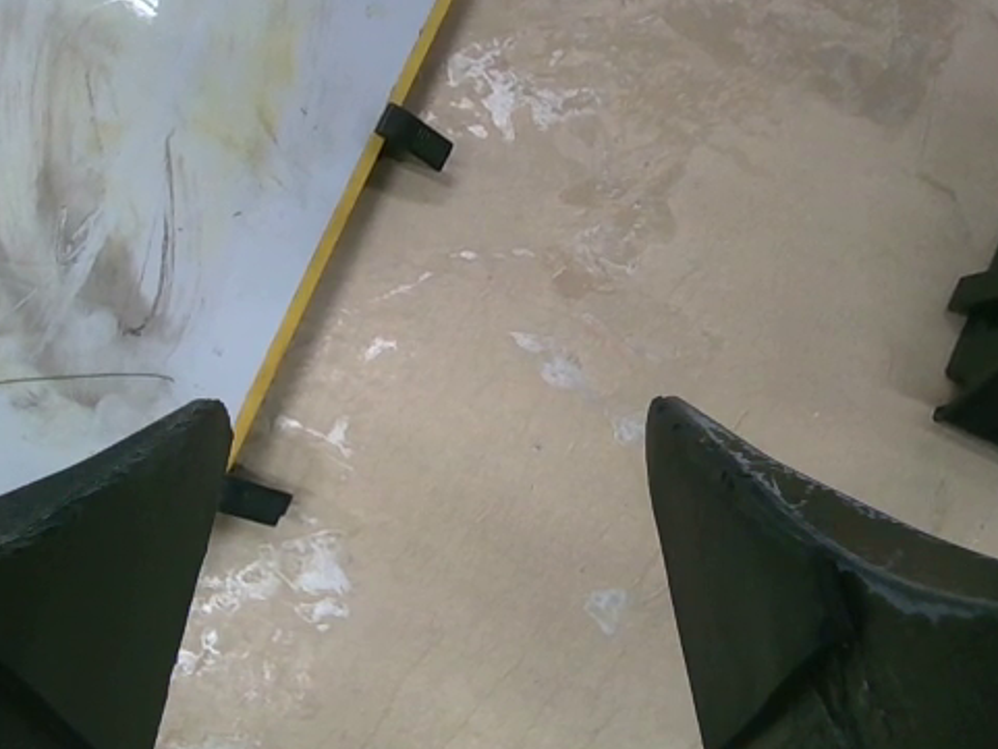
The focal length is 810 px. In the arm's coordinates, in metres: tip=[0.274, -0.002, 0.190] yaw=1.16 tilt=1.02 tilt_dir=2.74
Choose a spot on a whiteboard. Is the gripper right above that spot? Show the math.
Whiteboard: at (117, 9)
Spot straight below the gripper: (454, 429)
Gap right in the picture ≈ -0.109 m
Gap up in the picture ≈ 0.131 m
Picture right, in the arm's axes = (cos(yaw), sin(yaw)) = (cos(1.16), sin(1.16)) = (0.399, 0.917)
Picture up, in the arm's axes = (-sin(yaw), cos(yaw)) = (-0.917, 0.399)
Move = gap right × picture right + gap up × picture up = -0.109 × (0.399, 0.917) + 0.131 × (-0.917, 0.399) = (-0.164, -0.048) m
New position = tip + move = (0.274, -0.002) + (-0.164, -0.048) = (0.110, -0.050) m
Length of the move = √((-0.164)² + (-0.048)²) = 0.171 m
Lined up (within 0.02 m)? 0.171 ≥ 0.02, so no
